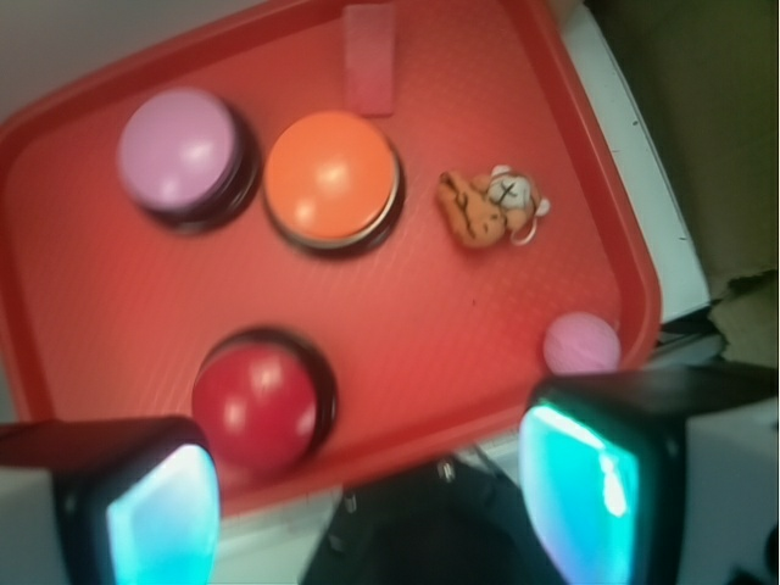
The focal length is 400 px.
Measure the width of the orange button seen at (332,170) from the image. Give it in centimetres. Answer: 7.5 centimeters
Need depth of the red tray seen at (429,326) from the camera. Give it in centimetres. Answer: 25.0 centimeters
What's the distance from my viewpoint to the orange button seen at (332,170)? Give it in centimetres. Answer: 22.2 centimeters
